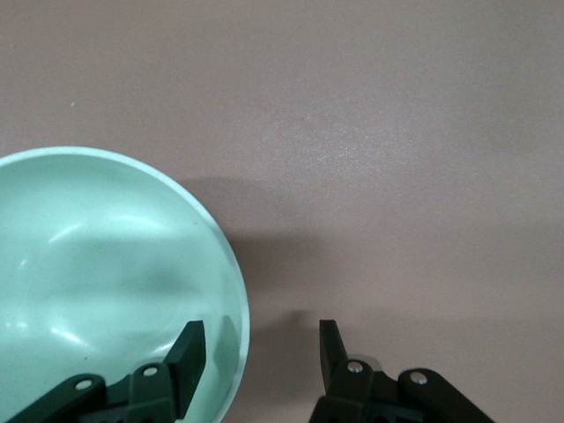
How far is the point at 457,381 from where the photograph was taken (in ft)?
0.603

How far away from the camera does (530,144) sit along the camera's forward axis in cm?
18.1

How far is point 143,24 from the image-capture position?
0.567 ft

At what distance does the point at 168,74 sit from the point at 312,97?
0.245 feet

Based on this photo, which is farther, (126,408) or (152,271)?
(152,271)

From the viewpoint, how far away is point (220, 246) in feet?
0.490

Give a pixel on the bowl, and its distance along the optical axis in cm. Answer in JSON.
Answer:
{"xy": [106, 291], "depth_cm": 17.2}

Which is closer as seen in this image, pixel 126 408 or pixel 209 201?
pixel 126 408

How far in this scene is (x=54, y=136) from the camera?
173 mm

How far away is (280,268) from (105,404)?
97mm

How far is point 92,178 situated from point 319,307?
0.126 m

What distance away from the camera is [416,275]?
0.595 feet

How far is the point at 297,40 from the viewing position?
0.577ft

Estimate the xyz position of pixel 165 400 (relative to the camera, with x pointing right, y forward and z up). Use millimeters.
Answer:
(-32, 92, -51)

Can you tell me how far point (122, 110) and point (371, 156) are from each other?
0.131 m

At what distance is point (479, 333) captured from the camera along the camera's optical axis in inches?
7.22

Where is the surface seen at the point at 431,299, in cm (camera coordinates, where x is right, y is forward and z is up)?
(7.9, 18.2, -4.6)

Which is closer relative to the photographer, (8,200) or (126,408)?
(126,408)
